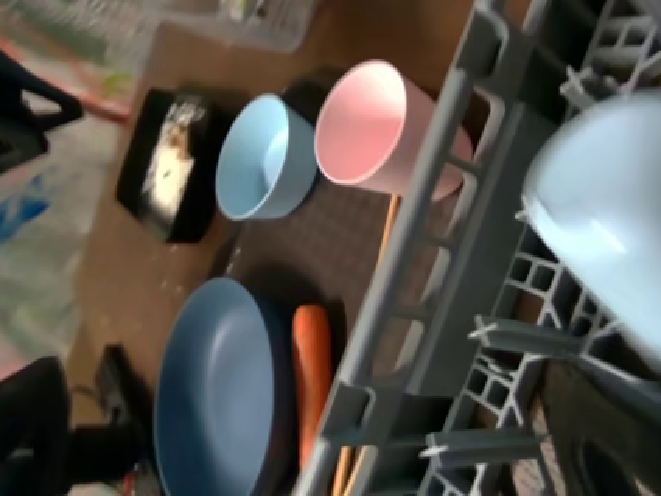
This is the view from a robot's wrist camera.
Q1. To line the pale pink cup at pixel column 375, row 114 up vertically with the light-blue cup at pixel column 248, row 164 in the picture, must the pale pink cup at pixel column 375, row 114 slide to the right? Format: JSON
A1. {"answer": "no"}

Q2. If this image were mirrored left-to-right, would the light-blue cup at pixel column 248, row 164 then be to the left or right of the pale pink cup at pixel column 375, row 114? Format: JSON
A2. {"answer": "right"}

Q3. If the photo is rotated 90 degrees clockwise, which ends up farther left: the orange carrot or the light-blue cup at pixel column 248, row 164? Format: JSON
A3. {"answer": "the orange carrot"}

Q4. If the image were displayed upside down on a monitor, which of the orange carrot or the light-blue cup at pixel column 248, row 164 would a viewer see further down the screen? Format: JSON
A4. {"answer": "the light-blue cup"}

